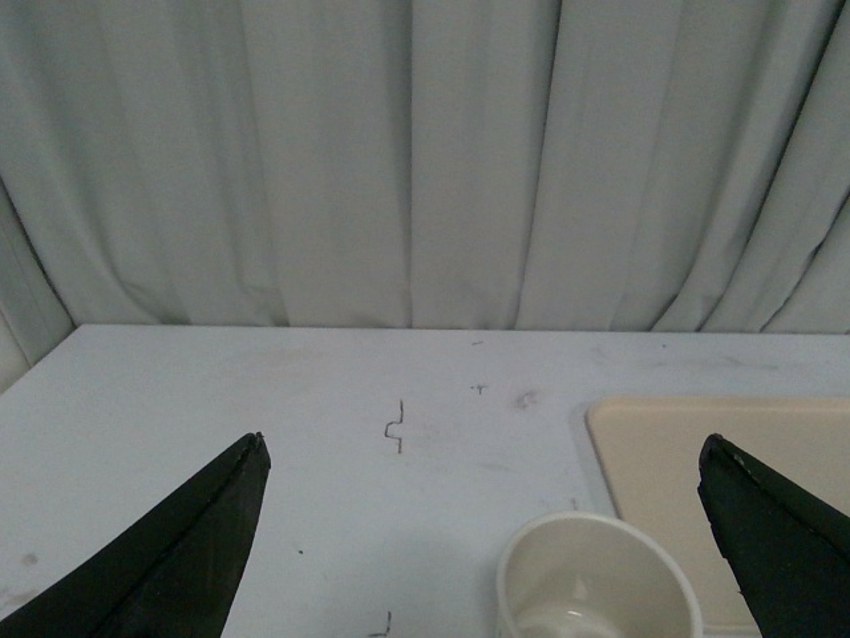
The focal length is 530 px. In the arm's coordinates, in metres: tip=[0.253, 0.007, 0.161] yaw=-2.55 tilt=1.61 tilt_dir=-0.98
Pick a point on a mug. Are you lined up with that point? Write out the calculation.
Mug: pixel (598, 585)
Where the gripper would land, going straight down: below the image
Offset right in the image ≈ 0.101 m
Offset up in the image ≈ 0.129 m
Image right, in the arm's axes = (cos(yaw), sin(yaw)) = (cos(-2.55), sin(-2.55)) = (-0.830, -0.558)
Image up, in the arm's axes = (-sin(yaw), cos(yaw)) = (0.558, -0.830)
Move = offset right × image right + offset up × image up = 0.101 × (-0.830, -0.558) + 0.129 × (0.558, -0.830) = (-0.012, -0.163) m
New position = tip + move = (0.253, 0.007) + (-0.012, -0.163) = (0.241, -0.156) m
Distance to move = √((-0.012)² + (-0.163)²) = 0.163 m
Lined up (within 0.02 m)? 0.163 ≥ 0.02, so no
